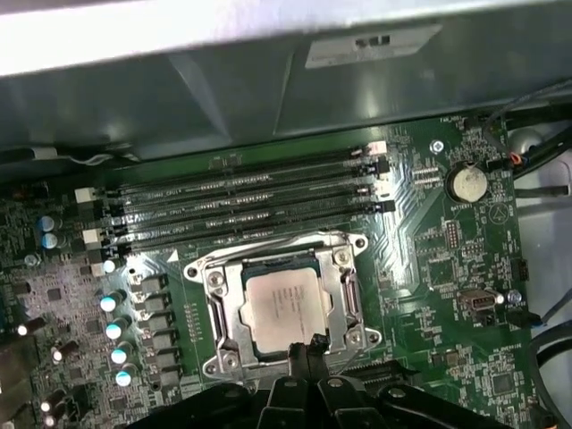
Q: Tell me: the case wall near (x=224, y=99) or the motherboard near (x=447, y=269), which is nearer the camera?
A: the case wall
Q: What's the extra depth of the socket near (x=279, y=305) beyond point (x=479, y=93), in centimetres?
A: 2.9 centimeters
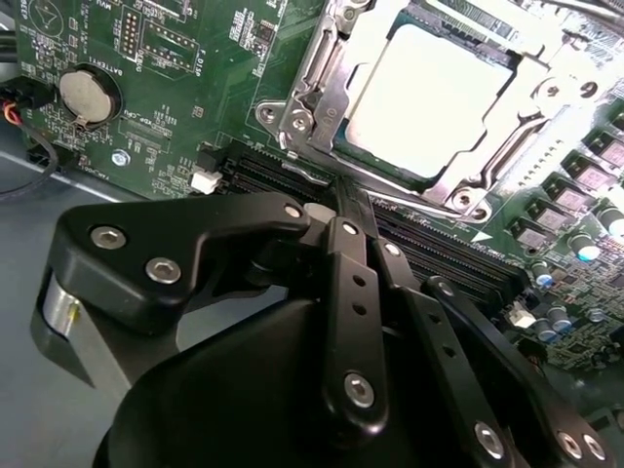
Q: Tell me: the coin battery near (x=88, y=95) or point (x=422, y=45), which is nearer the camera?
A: point (x=422, y=45)
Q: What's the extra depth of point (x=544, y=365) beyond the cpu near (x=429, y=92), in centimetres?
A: 8.0 centimeters
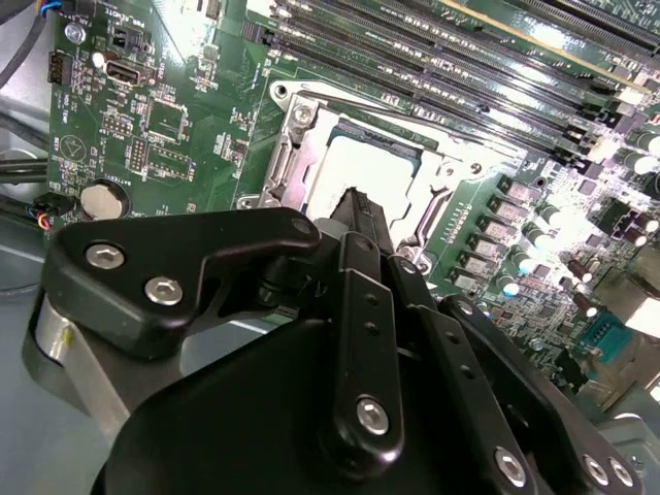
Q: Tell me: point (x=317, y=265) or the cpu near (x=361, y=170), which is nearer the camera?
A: point (x=317, y=265)
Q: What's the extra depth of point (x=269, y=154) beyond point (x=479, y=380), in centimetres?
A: 10.5 centimeters
